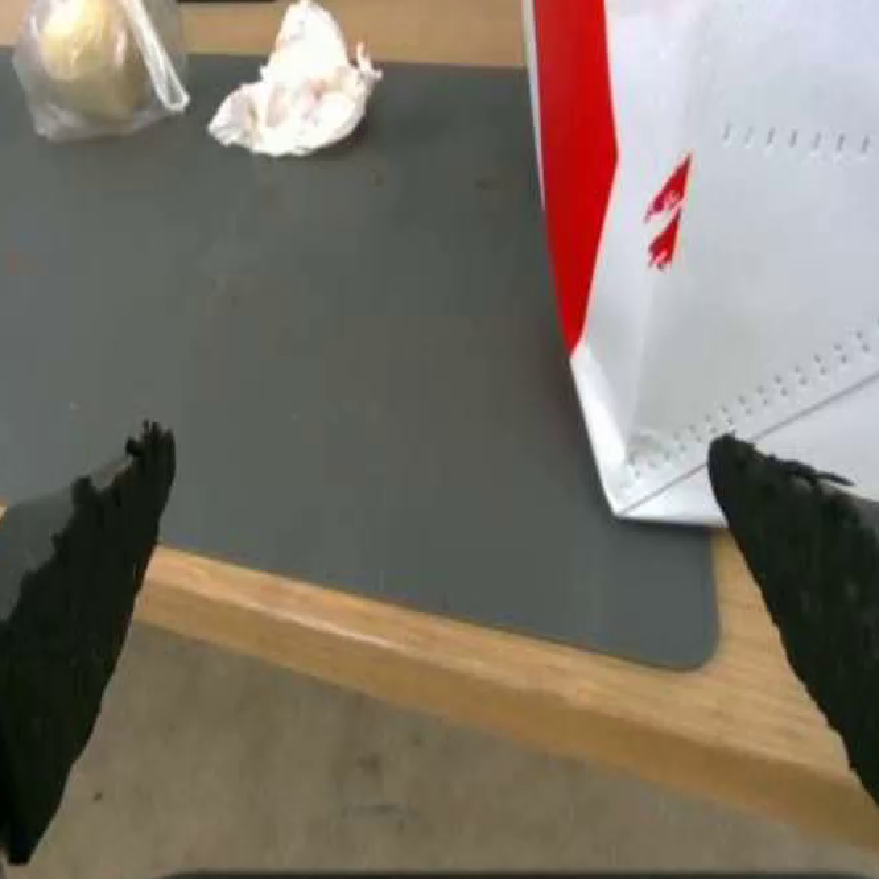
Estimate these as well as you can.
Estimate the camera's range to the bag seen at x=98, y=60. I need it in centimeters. 42.7 cm from the camera.
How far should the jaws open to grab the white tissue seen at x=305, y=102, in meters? About 0.076 m across.
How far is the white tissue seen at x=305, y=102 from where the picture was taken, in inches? Roughly 16.6 in from the viewpoint.
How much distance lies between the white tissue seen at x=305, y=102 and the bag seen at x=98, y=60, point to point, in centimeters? 14.3 cm or so.
